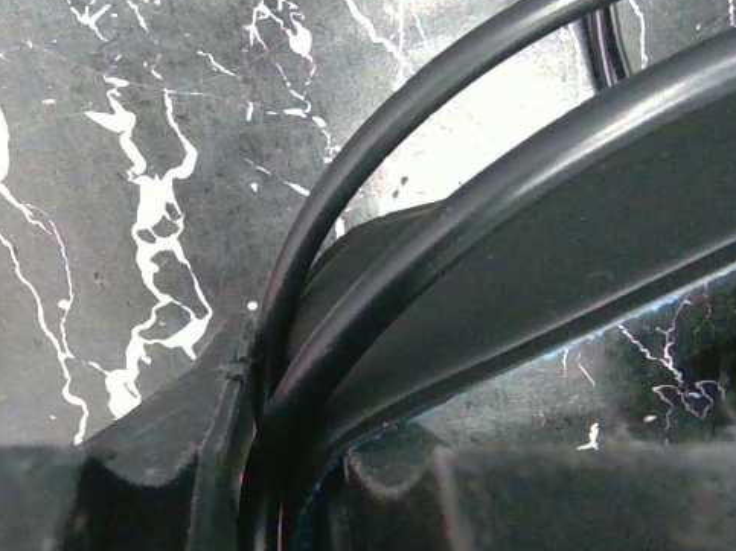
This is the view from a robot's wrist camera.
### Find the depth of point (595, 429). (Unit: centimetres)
23.3 centimetres.

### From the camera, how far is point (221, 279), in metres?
0.203 metres.

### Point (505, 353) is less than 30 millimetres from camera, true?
No.

